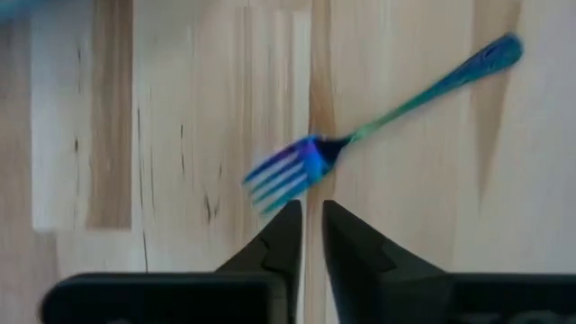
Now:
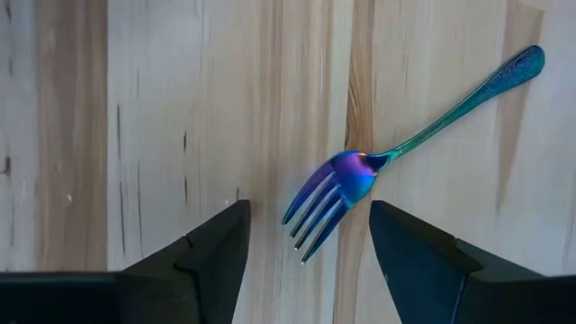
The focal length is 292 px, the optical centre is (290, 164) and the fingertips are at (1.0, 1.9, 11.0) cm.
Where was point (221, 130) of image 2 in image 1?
[207, 122]
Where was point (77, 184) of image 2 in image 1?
[113, 160]
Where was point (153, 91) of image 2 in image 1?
[161, 97]
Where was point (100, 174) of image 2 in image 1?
[127, 154]
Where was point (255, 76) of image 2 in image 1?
[231, 77]
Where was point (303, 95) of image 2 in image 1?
[270, 90]
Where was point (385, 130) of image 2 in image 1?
[346, 117]
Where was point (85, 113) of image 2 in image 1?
[119, 115]
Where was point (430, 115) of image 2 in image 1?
[391, 103]
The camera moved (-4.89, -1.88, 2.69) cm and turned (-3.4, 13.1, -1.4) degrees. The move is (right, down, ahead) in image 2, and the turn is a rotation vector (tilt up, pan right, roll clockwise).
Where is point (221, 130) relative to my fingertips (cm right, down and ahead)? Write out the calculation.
Same point in image 1: (207, 122)
Lens distortion: small
Corrected for the turn = (207, 122) rotated by (3.4, -13.1, 1.4) degrees = (128, 96)
Parallax in x = 128 - 221 = -93 px
Pixels from centre = 128 - 290 = -162 px
Depth = (focal length * move right - pixels from centre * move ahead) / parallax = (292 * (-4.89) - (-162) * 2.69) / (-93) = (-1427.88 - (-435.78)) / (-93) = -992.1 / (-93) = 10.7 cm
Right of the camera = (x - centre x) * depth / focal length = (221 - 290) * 10.7 / 292 = -2.5 cm
Down from the camera = (y - centre y) * depth / focal length = (130 - 164) * 10.7 / 292 = -1.2 cm
From the fingertips = (right, down, depth) - fingertips = (-2.5, -1.2, 10.7) - (1.0, 1.9, 11.0) = (-3.5, -3.1, -0.3) cm
Between the fingers? no
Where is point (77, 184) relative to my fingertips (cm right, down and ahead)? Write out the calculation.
Same point in image 1: (113, 160)
Lens distortion: small
Corrected for the turn = (113, 160) rotated by (3.4, -13.1, 1.4) degrees = (4, 134)
Parallax in x = 4 - 77 = -73 px
Pixels from centre = 4 - 290 = -286 px
Depth = (focal length * move right - pixels from centre * move ahead) / parallax = (292 * (-4.89) - (-286) * 2.69) / (-73) = (-1427.88 - (-769.34)) / (-73) = -658.54 / (-73) = 9.0 cm
Right of the camera = (x - centre x) * depth / focal length = (77 - 290) * 9.0 / 292 = -6.6 cm
Down from the camera = (y - centre y) * depth / focal length = (184 - 164) * 9.0 / 292 = 0.6 cm
From the fingertips = (right, down, depth) - fingertips = (-6.6, 0.6, 9.0) - (1.0, 1.9, 11.0) = (-7.6, -1.3, -2.0) cm
Between the fingers? no
